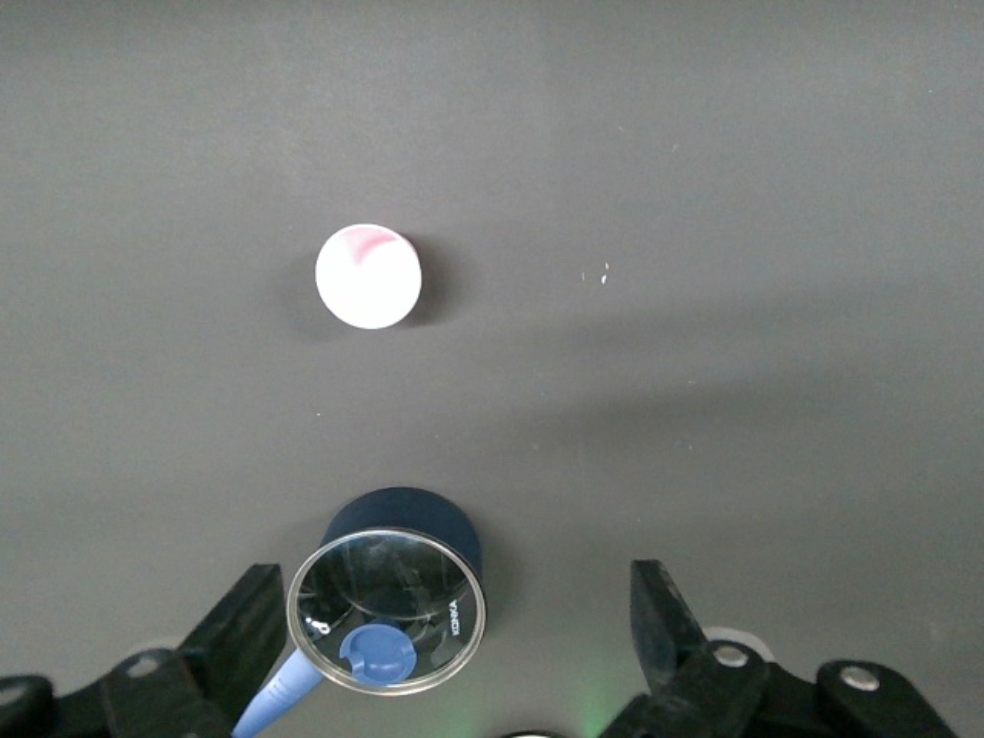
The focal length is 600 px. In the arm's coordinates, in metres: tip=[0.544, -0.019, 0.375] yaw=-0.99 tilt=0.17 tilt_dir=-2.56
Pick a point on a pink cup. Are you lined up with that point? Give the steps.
Pink cup: at (368, 279)
Where the gripper would land: (484, 336)
Offset right in the image ≈ -0.084 m
Offset up in the image ≈ 0.059 m
Image right, in the arm's axes = (cos(yaw), sin(yaw)) = (cos(-0.99), sin(-0.99)) = (0.549, -0.836)
Image up, in the arm's axes = (-sin(yaw), cos(yaw)) = (0.836, 0.549)
Move = offset right × image right + offset up × image up = -0.084 × (0.549, -0.836) + 0.059 × (0.836, 0.549) = (0.003, 0.103) m
New position = tip + move = (0.544, -0.019) + (0.003, 0.103) = (0.547, 0.084) m
Distance to move = √(0.003² + 0.103²) = 0.103 m
Lined up (within 0.02 m)? 0.103 ≥ 0.02, so no
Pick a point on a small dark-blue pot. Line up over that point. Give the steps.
Small dark-blue pot: at (403, 561)
Where the gripper would land: (484, 336)
Offset right in the image ≈ -0.075 m
Offset up in the image ≈ -0.191 m
Image right, in the arm's axes = (cos(yaw), sin(yaw)) = (cos(-0.99), sin(-0.99)) = (0.549, -0.836)
Image up, in the arm's axes = (-sin(yaw), cos(yaw)) = (0.836, 0.549)
Move = offset right × image right + offset up × image up = -0.075 × (0.549, -0.836) + (-0.191) × (0.836, 0.549) = (-0.201, -0.042) m
New position = tip + move = (0.544, -0.019) + (-0.201, -0.042) = (0.343, -0.061) m
Distance to move = √((-0.201)² + (-0.042)²) = 0.205 m
Lined up before the move (within 0.02 m)? 0.205 ≥ 0.02, so no
